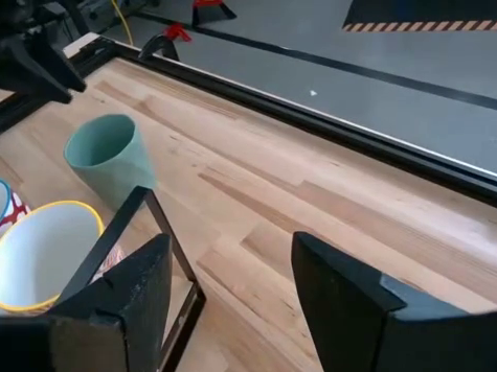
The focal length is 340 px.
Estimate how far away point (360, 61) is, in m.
1.955
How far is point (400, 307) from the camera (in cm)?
6.2
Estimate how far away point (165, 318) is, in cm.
9.3
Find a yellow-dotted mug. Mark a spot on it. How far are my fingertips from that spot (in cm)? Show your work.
Where the fingertips would meet: at (235, 247), depth ≈ 10.9 cm
Yellow-dotted mug: at (42, 250), depth ≈ 23.6 cm
Forward = object depth − fingertip depth = 23.6 − 10.9 = 12.7 cm
Right of the fingertips ≈ -12.2 cm
Down from the fingertips ≈ 2.4 cm
Total distance = √(forward² + right² + down²) = √(12.7² + (-12.2)² + 2.4²) = 17.8 cm
